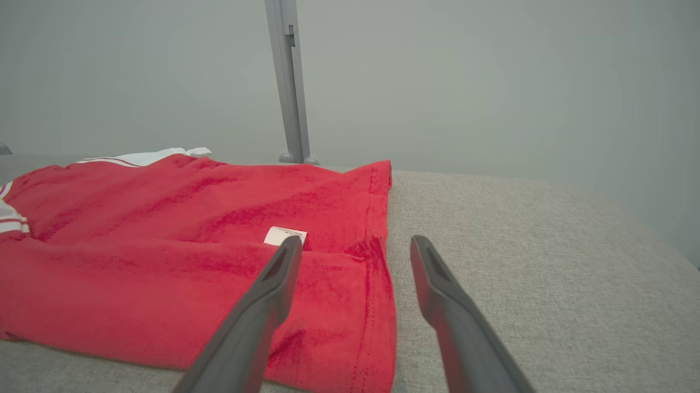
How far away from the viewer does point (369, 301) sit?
0.142 m

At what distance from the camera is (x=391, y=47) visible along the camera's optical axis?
0.480m

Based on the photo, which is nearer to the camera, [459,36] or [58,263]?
[58,263]

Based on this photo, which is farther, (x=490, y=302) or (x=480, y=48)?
(x=480, y=48)

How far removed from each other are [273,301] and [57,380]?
14.9 centimetres

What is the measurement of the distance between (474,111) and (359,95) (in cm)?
22.8

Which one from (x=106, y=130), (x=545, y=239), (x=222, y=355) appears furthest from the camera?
(x=106, y=130)

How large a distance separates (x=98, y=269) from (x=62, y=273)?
19mm

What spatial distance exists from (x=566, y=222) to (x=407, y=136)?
37.2cm

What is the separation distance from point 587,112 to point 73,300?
2.335 feet

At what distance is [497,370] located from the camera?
5.7 cm

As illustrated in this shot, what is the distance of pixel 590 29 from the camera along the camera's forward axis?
0.405 metres

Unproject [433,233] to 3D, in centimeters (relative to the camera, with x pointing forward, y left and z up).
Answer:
(22.8, -7.1, -1.3)

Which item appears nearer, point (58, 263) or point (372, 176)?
point (58, 263)

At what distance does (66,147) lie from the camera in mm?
749

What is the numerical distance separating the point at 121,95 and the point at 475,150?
32.75 inches

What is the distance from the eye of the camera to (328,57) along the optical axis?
0.509 metres

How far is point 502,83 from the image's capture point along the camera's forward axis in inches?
18.80

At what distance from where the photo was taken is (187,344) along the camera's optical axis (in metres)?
0.127

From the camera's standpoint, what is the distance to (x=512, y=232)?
23.3cm

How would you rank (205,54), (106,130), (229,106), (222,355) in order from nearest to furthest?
(222,355) → (205,54) → (229,106) → (106,130)

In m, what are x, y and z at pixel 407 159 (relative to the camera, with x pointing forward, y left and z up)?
(0.598, -0.128, 0.132)

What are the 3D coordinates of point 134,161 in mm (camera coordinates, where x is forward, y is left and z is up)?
(320, 260, 70)
